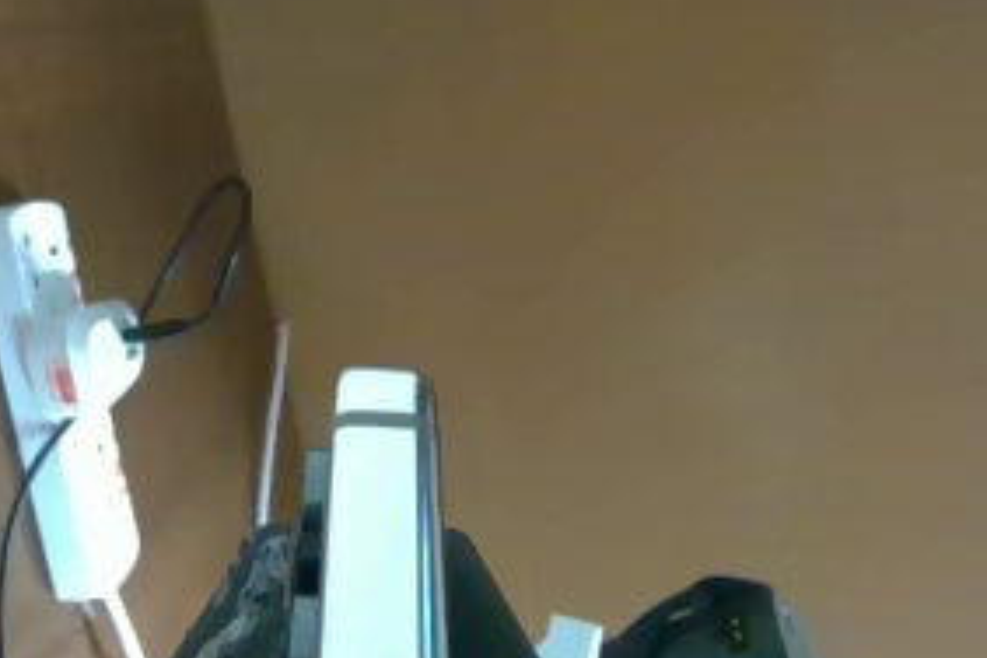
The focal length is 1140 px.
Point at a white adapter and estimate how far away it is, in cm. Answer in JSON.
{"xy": [71, 362], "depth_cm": 54.5}
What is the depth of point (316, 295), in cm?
97.0
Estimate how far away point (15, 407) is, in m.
0.572
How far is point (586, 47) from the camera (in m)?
0.888
